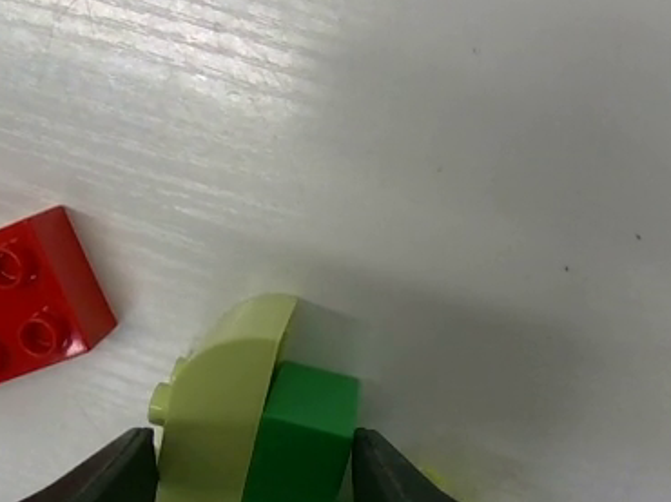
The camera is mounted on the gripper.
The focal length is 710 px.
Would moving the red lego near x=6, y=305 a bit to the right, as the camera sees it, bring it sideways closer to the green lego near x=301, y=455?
yes
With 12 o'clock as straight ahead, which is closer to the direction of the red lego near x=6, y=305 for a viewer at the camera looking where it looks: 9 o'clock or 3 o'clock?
9 o'clock
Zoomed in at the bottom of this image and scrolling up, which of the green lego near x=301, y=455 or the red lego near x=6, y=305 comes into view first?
the green lego
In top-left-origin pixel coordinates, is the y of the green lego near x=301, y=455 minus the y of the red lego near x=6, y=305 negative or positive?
positive
